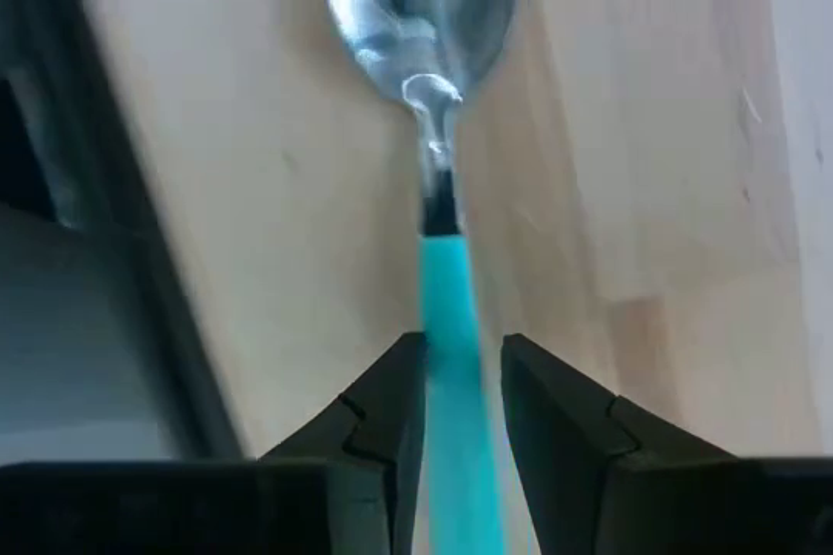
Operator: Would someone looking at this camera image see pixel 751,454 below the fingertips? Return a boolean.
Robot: True
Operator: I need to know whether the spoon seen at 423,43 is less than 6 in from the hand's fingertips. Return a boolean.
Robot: True
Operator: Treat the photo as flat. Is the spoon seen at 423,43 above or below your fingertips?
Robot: Above
